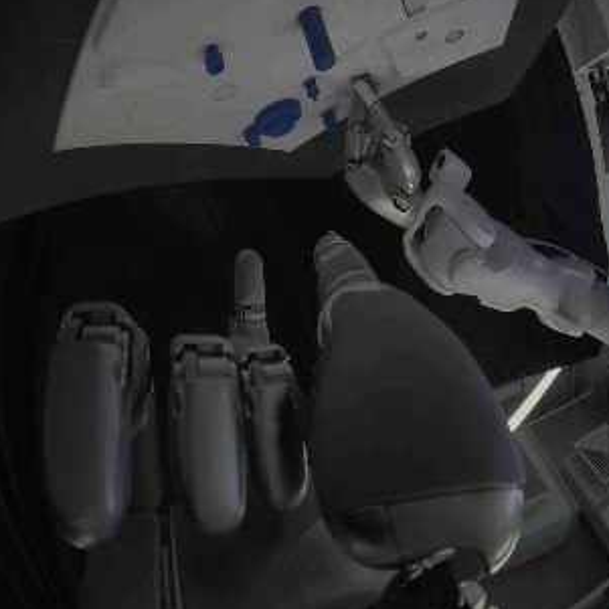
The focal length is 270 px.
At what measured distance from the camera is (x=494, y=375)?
3.791ft

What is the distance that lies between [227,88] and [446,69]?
0.33 metres

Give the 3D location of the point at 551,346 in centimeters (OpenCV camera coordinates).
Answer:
(123.4, 16.5, 102.1)

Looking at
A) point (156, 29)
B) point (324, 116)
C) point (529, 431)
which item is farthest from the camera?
point (529, 431)

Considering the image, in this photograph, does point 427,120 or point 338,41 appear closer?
point 338,41

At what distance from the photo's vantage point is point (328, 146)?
0.54 metres

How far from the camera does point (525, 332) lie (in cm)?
105.6

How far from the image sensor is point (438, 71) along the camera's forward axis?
13.08 inches

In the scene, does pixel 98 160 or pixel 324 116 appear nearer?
pixel 98 160

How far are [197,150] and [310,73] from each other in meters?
0.17

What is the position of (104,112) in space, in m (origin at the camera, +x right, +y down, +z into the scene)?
(-0.165, -0.127, 0.168)

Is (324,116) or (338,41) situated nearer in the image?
(338,41)

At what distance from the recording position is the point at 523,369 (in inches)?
43.30

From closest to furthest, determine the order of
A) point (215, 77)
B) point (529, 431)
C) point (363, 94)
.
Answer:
point (215, 77) → point (363, 94) → point (529, 431)

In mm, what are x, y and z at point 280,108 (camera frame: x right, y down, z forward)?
(-29, -188, 294)

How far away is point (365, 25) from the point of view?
20.0 cm

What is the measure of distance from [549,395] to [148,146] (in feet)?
8.89

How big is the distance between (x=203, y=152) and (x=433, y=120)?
1.861 ft

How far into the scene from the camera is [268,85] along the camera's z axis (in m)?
0.25

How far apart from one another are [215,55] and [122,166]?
189 millimetres

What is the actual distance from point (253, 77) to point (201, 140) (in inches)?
4.36

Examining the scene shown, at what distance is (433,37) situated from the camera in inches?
8.89

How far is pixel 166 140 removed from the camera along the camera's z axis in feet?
0.87
